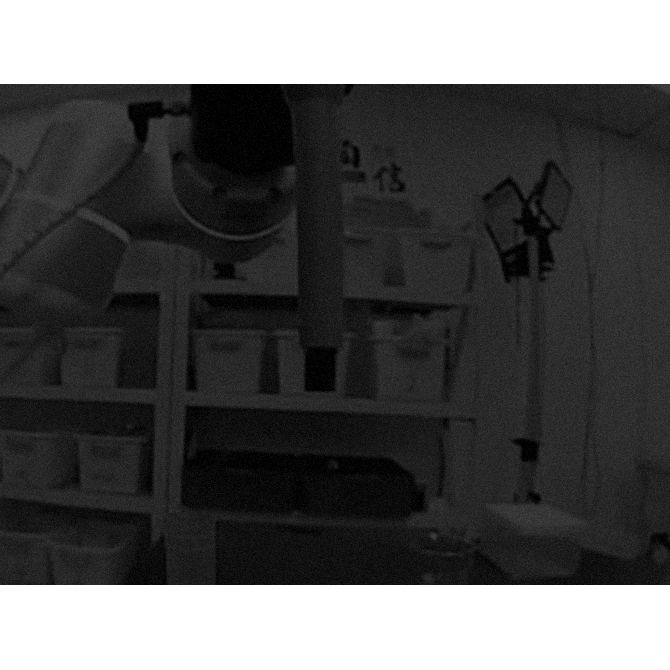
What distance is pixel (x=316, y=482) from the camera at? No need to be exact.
1.8 m

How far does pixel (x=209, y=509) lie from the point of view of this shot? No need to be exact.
1.8 m

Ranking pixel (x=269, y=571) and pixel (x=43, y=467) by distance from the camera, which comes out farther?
pixel (x=43, y=467)

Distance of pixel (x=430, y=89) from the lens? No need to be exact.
2.7 m

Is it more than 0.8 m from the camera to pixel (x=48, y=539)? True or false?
true

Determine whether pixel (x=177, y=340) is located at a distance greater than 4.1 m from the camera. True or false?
false

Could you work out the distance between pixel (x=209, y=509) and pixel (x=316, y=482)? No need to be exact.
0.4 m

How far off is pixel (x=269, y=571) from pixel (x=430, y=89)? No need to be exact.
2.8 m

